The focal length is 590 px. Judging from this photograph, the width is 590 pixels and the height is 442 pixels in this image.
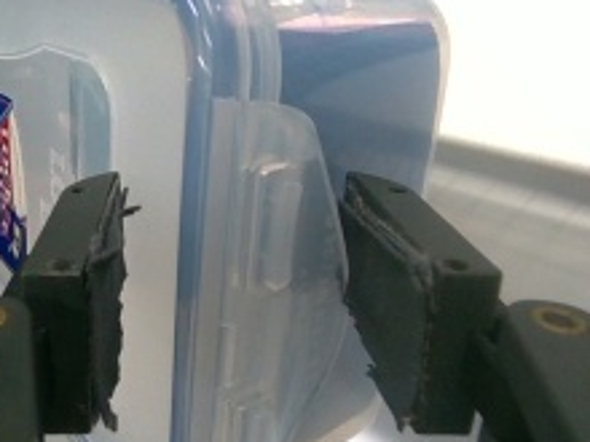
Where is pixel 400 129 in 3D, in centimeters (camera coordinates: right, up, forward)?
(2.1, 1.9, 12.4)

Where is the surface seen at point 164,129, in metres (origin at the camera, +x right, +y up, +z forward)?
(-0.022, 0.015, 0.094)

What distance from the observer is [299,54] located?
0.096 meters

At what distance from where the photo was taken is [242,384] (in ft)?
0.328

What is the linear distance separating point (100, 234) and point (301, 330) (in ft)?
0.137

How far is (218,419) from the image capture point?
0.328 feet

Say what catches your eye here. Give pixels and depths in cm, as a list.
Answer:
- container (154, 135): 9.9 cm

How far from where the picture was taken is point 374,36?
10.9 centimetres

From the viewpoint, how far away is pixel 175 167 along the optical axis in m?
0.092

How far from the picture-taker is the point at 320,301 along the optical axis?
0.345ft

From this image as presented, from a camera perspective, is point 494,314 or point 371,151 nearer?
point 494,314

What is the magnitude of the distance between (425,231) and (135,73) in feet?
0.192

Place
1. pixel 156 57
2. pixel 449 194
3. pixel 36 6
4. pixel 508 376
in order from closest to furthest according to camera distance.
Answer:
pixel 508 376 → pixel 156 57 → pixel 36 6 → pixel 449 194

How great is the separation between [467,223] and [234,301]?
13.64 inches

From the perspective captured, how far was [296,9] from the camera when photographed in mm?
98

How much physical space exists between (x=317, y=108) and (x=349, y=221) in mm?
20

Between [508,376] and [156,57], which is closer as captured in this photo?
[508,376]

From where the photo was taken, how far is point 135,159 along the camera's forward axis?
0.360 feet
